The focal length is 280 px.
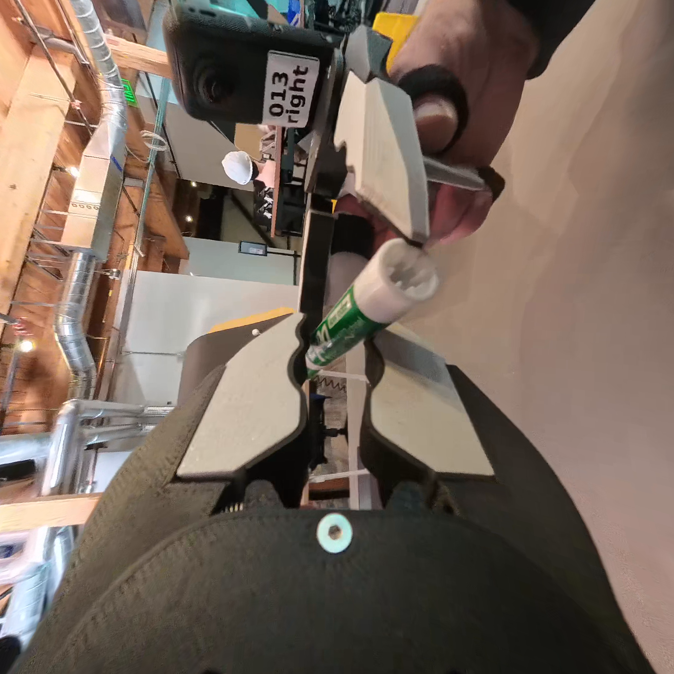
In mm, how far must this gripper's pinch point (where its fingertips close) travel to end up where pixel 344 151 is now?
92

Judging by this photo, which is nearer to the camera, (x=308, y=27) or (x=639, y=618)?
(x=639, y=618)

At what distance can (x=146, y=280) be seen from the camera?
4.56 m

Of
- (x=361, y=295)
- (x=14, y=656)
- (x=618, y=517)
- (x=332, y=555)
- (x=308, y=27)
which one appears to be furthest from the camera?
(x=308, y=27)

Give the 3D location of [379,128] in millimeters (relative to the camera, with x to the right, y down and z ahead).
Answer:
(13, -64, 86)

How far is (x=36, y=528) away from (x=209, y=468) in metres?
3.49

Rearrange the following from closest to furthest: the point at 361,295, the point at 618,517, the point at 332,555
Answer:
the point at 332,555 < the point at 361,295 < the point at 618,517

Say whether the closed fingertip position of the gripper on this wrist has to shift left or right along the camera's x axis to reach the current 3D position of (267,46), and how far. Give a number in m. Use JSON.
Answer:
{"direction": "left", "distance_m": 0.036}

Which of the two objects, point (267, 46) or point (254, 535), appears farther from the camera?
point (267, 46)

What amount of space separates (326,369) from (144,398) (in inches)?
107.97

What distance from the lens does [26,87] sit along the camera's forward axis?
114.51 inches

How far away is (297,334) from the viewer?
0.356ft

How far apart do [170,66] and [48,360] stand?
4645 millimetres

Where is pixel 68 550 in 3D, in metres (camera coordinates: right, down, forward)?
(-2.556, 2.032, 2.690)

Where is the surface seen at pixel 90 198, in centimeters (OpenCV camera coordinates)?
(-261.8, -147.6, 300.6)

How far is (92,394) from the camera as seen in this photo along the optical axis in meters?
3.15

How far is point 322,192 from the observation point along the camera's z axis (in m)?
0.17

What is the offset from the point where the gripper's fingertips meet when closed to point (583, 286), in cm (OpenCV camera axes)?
(16.9, -2.4, 5.1)

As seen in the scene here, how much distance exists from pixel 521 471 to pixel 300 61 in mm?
211

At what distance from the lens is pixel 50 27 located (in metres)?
3.02

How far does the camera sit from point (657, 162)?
16.0 cm

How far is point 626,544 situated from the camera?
0.541ft

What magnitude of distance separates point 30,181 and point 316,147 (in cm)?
409.3

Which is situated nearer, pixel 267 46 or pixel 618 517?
pixel 267 46

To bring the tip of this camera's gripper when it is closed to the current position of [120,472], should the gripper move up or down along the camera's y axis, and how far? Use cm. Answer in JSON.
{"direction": "down", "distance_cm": 4.0}

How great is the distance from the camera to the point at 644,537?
0.517 feet

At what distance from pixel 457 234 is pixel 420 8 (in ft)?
1.68
